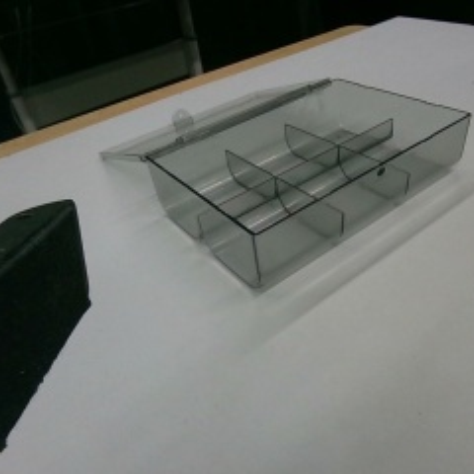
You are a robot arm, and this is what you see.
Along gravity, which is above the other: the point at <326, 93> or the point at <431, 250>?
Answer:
The point at <326, 93>
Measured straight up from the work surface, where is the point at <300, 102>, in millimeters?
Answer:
41 millimetres
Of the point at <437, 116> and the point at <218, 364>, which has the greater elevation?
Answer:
The point at <437, 116>
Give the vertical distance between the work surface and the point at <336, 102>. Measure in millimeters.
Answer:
31 millimetres
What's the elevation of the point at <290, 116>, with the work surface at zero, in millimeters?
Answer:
33 millimetres
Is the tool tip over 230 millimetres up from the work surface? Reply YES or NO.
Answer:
NO
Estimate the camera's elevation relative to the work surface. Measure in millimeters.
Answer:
171 millimetres
